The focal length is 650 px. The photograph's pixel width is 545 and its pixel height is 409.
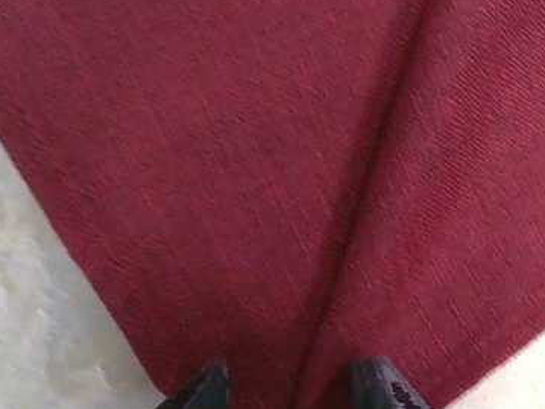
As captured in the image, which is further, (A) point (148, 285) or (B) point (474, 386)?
(B) point (474, 386)

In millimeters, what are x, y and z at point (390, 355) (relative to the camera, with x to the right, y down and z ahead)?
(30, 37, 158)

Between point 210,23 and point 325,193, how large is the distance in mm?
43

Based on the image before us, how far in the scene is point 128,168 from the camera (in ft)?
0.450

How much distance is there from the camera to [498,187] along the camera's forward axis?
0.520ft

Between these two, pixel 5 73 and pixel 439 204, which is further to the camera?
pixel 439 204

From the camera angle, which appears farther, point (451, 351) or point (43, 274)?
point (451, 351)

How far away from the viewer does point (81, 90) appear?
0.435ft

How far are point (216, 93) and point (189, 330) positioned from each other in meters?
0.052

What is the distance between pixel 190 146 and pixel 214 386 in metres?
0.049

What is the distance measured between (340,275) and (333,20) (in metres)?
0.056

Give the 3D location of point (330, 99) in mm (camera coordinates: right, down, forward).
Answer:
(13, -23, 145)

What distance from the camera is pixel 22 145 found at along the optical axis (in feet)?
0.432

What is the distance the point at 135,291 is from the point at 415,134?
7.1 centimetres

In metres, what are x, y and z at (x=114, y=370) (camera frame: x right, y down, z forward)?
(-0.035, 0.037, 0.146)

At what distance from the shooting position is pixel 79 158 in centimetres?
13.4

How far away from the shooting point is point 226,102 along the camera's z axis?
14.0cm

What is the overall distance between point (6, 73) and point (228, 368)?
0.076m

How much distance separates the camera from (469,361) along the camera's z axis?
165 millimetres

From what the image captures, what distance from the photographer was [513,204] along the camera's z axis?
0.160 metres

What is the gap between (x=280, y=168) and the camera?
145mm
